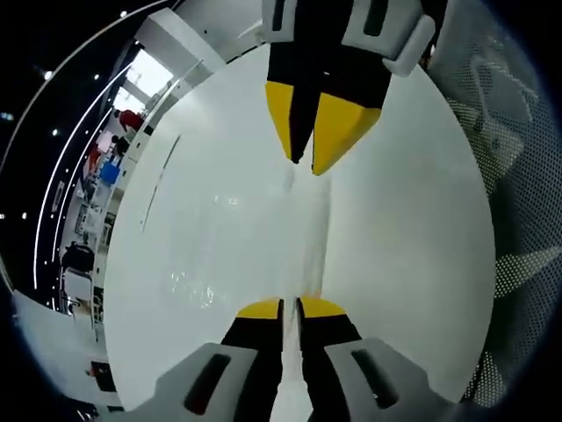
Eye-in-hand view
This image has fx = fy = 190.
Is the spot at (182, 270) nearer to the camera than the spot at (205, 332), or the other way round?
The spot at (205, 332).
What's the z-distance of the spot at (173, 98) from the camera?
222 centimetres.
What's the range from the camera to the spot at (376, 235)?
13 centimetres.
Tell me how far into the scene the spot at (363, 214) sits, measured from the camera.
14 centimetres.
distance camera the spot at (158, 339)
20 centimetres.
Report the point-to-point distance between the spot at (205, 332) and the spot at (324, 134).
23 centimetres.
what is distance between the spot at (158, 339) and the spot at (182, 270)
16 centimetres.
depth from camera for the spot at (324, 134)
8 centimetres.
